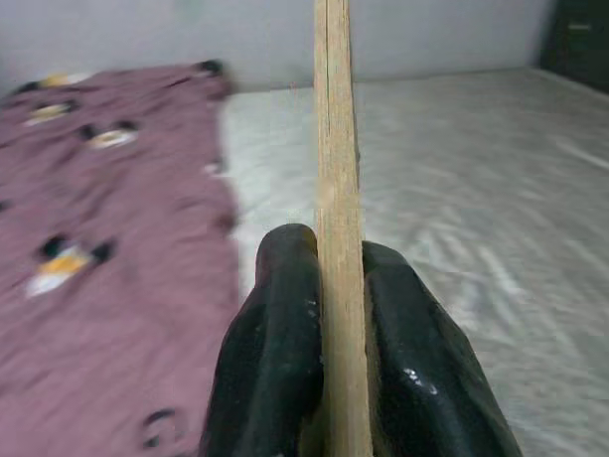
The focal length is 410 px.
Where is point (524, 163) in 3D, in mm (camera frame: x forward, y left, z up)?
(842, -457, 136)

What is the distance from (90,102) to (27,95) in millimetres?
188

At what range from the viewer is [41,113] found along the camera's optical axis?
0.999m

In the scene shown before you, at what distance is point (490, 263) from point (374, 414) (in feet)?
1.940

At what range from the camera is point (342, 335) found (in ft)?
0.239

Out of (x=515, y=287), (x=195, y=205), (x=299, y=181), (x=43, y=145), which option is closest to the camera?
(x=515, y=287)

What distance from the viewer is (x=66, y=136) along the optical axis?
2.986 ft

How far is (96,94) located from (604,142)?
124.0 cm

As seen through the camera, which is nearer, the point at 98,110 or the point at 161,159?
the point at 161,159

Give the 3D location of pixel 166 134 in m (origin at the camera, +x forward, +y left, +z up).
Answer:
(0.932, 0.319, 0.216)

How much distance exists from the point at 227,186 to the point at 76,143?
1.309 ft

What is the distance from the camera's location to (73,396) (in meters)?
0.421

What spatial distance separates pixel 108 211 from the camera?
703 millimetres

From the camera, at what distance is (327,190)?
0.299 feet

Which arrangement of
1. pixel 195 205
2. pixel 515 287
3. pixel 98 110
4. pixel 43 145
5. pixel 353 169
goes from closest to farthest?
pixel 353 169
pixel 515 287
pixel 195 205
pixel 43 145
pixel 98 110

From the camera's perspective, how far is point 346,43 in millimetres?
108

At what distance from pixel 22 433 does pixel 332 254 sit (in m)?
0.459

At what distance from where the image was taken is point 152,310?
1.657ft

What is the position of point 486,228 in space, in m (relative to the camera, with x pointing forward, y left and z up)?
(0.664, -0.297, 0.001)

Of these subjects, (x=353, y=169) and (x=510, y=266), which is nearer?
(x=353, y=169)

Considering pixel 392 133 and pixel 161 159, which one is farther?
pixel 392 133

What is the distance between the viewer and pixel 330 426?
0.220 feet

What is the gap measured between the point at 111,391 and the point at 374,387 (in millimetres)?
443
